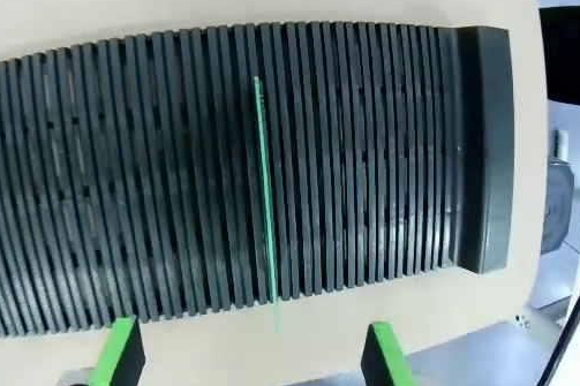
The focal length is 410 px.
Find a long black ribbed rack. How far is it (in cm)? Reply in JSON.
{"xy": [65, 189], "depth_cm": 22.7}
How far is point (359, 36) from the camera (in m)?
0.236
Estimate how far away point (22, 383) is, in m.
0.275
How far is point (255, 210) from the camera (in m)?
0.253
